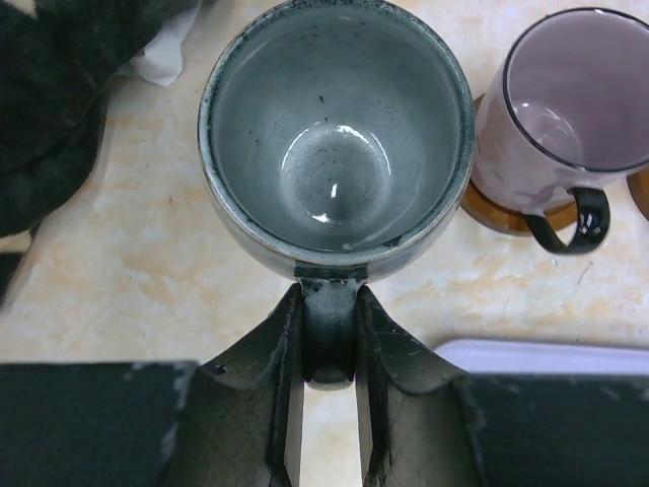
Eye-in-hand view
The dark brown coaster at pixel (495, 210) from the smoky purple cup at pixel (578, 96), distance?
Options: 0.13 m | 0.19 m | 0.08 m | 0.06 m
0.08 m
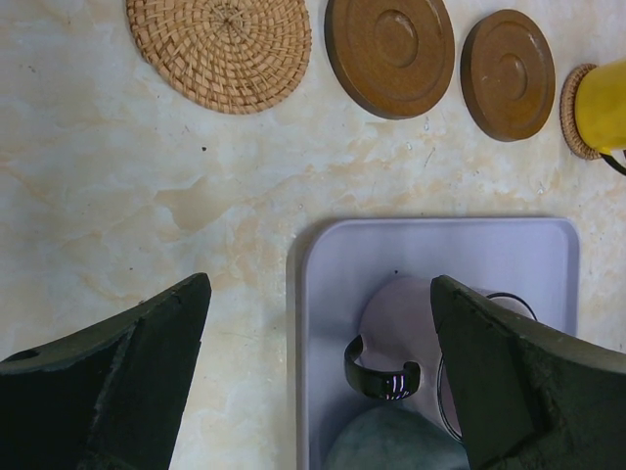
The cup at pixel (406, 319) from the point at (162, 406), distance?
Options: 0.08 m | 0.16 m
0.16 m
